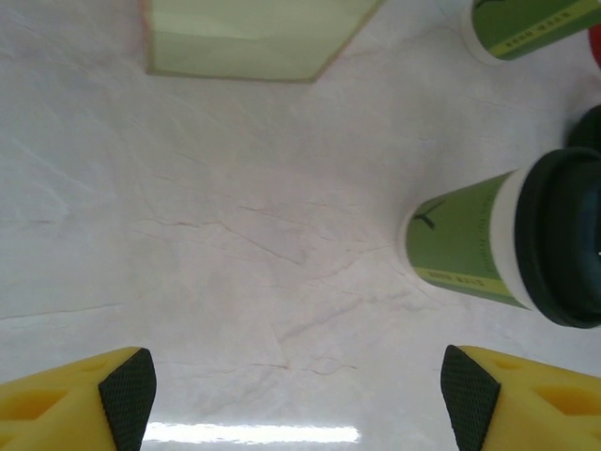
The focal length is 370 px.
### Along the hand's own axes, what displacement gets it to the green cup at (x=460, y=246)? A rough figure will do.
Measured from the fingertips in the gripper frame, the green cup at (x=460, y=246) lies 9 cm right, 3 cm down and 11 cm forward.

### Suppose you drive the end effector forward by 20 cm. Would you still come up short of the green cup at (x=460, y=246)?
No

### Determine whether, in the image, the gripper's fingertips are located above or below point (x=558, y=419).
In the image, the gripper's fingertips are above point (x=558, y=419).

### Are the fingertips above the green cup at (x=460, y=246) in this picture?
No.

